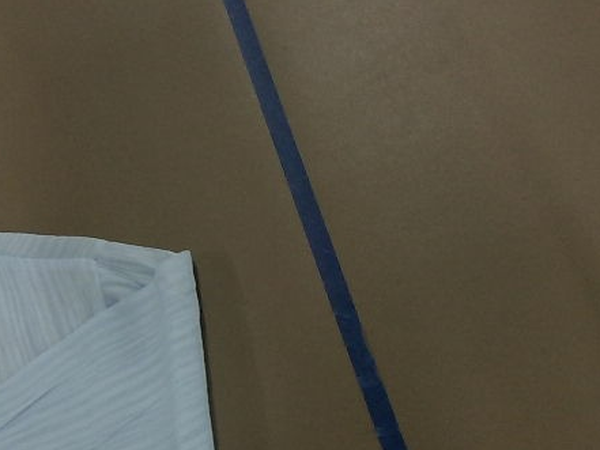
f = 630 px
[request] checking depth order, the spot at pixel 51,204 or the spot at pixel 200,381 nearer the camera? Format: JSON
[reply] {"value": "spot at pixel 200,381"}
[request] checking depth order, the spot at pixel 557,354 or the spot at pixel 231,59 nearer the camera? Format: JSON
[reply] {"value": "spot at pixel 557,354"}
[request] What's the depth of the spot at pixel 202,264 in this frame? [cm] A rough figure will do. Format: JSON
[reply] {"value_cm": 30}
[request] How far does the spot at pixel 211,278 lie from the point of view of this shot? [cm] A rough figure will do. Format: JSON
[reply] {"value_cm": 30}
